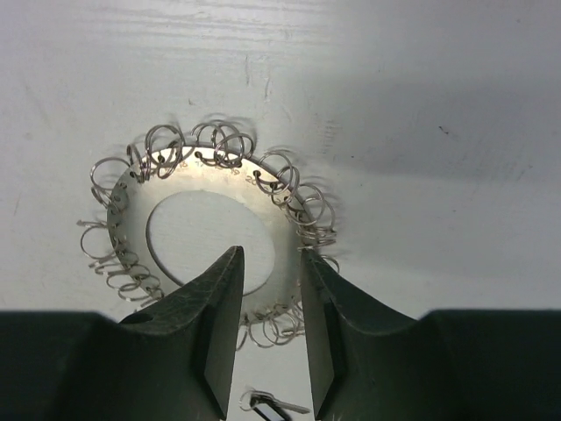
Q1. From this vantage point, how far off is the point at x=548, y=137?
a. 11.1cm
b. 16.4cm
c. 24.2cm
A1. b. 16.4cm

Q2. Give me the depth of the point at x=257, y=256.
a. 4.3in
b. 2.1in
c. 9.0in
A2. c. 9.0in

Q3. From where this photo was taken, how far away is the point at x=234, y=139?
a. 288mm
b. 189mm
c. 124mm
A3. b. 189mm

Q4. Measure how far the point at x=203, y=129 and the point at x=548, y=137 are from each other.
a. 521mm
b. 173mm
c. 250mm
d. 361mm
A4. b. 173mm

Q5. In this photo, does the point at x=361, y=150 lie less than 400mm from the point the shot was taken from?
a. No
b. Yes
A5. b. Yes

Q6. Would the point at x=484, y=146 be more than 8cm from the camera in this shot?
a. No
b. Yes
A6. b. Yes

